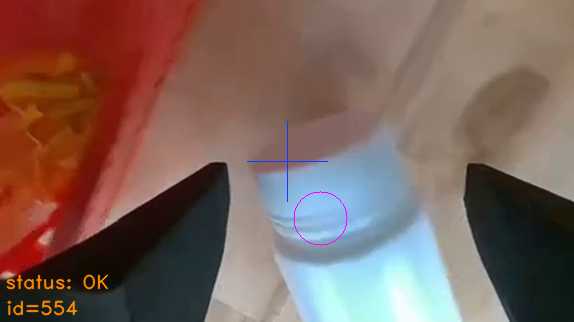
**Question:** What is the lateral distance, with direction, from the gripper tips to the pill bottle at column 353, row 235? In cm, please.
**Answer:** For the fingers to line up with the pill bottle at column 353, row 235, the hand should shift 0.1 cm to the left.

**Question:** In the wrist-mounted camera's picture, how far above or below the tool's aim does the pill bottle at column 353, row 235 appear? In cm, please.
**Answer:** To line the gripper up with the pill bottle at column 353, row 235 in its own frame, it must move 0.7 cm down.

